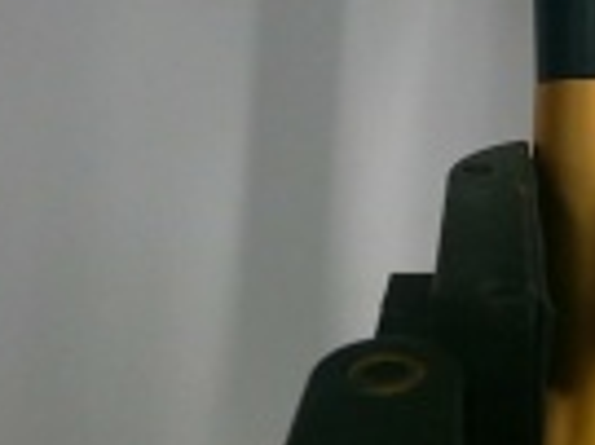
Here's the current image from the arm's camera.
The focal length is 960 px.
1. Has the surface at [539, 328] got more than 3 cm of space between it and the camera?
yes
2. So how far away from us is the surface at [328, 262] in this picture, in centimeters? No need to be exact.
Somewhere near 16 cm.
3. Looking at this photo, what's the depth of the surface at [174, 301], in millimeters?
It's 164 mm away.
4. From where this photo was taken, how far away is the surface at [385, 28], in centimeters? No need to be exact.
Depth: 16 cm.
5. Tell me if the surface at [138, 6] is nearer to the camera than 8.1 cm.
no
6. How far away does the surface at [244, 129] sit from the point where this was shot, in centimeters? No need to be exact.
Around 16 cm.
